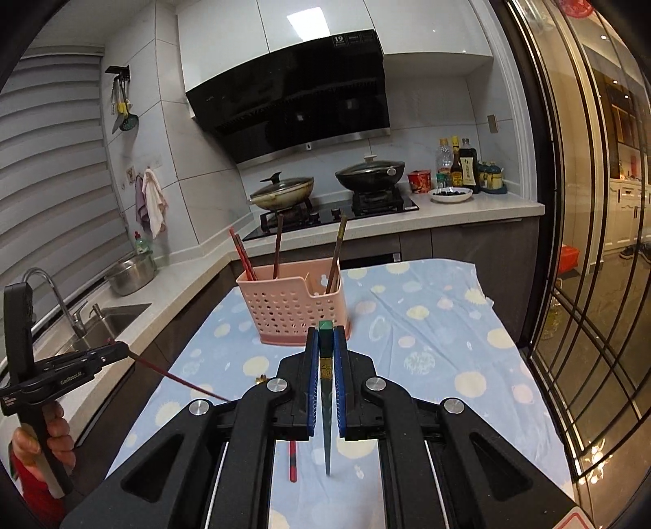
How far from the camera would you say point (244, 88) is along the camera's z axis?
0.851 meters

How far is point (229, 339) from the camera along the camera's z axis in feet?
1.731

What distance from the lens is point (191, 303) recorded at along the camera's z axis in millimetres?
742

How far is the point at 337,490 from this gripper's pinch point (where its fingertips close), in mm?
229

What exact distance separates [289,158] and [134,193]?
2.876 ft

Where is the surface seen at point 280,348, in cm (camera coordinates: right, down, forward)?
(-9.2, 14.7, 47.2)

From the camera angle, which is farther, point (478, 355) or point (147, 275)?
point (147, 275)

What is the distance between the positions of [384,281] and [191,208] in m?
0.864

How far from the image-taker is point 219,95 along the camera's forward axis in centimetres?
86.2

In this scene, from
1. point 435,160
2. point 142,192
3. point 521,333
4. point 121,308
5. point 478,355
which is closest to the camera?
point 478,355

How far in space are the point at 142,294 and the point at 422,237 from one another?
1084mm

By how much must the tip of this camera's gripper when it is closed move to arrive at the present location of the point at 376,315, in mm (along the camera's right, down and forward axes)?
(99, 49, 376)

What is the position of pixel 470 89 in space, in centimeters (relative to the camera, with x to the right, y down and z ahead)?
(80.4, -103.0, 95.3)

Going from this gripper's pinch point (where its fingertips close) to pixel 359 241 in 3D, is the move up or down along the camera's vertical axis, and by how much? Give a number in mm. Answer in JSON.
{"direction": "up", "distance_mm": 153}

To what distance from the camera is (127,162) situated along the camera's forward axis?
848 millimetres

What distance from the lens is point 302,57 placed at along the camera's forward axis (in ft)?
2.452

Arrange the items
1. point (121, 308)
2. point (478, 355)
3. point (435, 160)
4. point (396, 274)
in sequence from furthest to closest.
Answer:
point (435, 160) → point (121, 308) → point (396, 274) → point (478, 355)

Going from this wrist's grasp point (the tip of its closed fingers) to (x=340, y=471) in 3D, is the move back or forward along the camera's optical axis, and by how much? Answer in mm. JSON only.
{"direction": "forward", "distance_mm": 105}

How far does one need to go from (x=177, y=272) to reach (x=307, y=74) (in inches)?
39.10

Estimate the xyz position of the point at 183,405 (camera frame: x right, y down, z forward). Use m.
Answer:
(-0.264, 0.241, 0.362)

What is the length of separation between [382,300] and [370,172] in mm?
622

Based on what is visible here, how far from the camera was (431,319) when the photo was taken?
449 millimetres

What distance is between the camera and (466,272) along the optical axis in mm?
578

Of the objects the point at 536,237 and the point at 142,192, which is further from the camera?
the point at 142,192

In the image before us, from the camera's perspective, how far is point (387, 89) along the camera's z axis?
108.2cm

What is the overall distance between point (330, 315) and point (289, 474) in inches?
10.69
